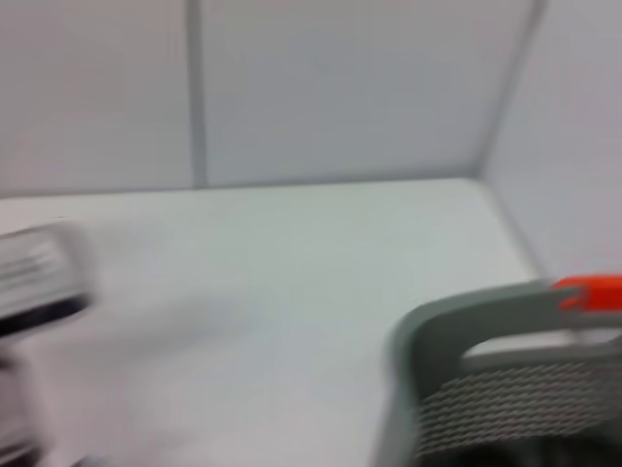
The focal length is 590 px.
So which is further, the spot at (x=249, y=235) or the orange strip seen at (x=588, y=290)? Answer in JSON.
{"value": "spot at (x=249, y=235)"}
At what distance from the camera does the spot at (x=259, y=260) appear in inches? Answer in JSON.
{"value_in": 24.1}
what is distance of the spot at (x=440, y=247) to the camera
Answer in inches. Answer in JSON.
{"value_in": 25.2}
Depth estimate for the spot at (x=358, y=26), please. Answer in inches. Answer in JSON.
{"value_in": 22.7}
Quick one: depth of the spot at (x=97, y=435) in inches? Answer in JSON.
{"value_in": 18.3}
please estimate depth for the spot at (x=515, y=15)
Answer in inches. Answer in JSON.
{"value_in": 23.6}
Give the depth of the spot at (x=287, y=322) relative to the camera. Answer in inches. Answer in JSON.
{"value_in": 21.9}
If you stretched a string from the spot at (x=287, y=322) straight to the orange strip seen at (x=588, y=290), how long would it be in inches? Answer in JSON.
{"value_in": 11.1}
